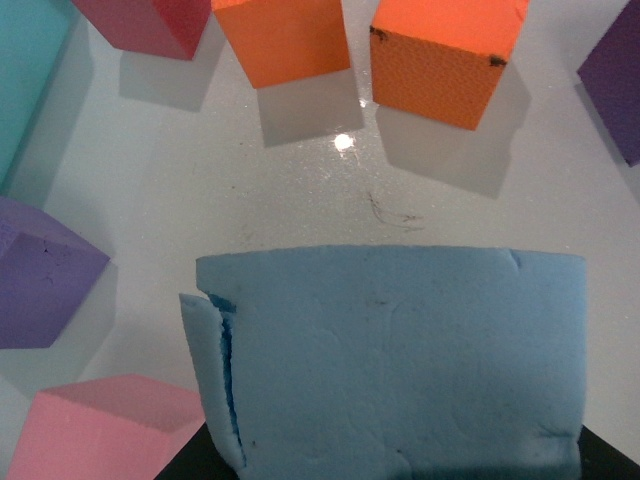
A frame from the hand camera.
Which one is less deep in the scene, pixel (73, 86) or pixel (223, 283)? I'd say pixel (223, 283).
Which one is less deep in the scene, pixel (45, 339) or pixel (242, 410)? I'd say pixel (242, 410).
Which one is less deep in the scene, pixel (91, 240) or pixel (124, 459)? I'd say pixel (124, 459).
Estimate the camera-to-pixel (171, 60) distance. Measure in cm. Somewhere near 26.1 cm.
